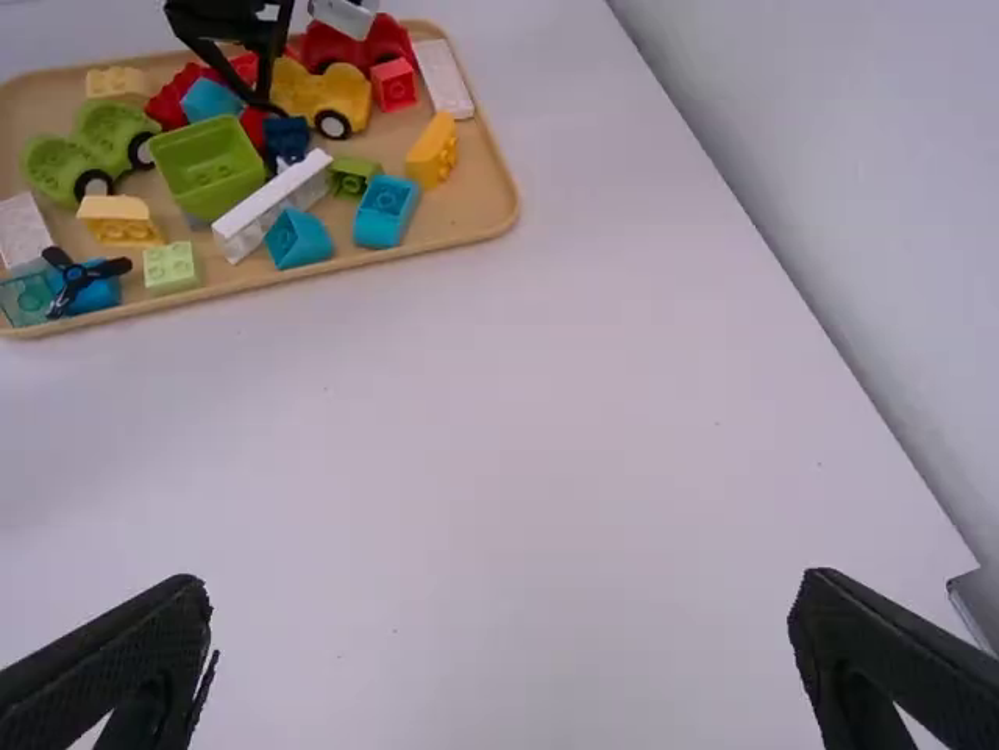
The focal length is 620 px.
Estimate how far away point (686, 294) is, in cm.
44.8
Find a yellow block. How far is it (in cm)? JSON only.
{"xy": [431, 157], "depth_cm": 45.3}
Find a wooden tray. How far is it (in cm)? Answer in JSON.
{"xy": [476, 203], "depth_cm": 47.4}
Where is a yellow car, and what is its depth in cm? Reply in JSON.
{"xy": [331, 100], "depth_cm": 48.9}
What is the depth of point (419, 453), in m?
0.378
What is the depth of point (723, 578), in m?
0.352
